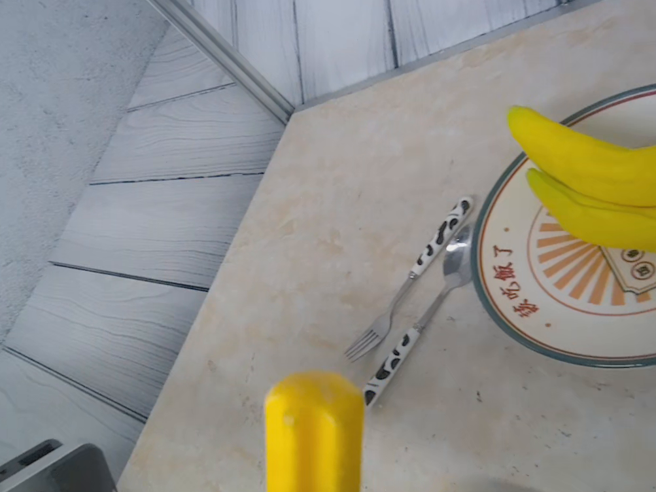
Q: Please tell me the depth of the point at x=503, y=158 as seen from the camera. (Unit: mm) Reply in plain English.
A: Measured from the camera, the point at x=503, y=158 is 413 mm away.
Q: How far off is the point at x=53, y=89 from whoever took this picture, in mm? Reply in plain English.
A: The depth of the point at x=53, y=89 is 633 mm.
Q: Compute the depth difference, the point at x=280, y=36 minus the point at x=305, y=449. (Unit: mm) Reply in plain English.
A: The additional distance from the camera to the point at x=280, y=36, beyond the point at x=305, y=449, is 617 mm.
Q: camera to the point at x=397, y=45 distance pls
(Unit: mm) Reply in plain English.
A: The point at x=397, y=45 lies at roughly 603 mm from the camera.
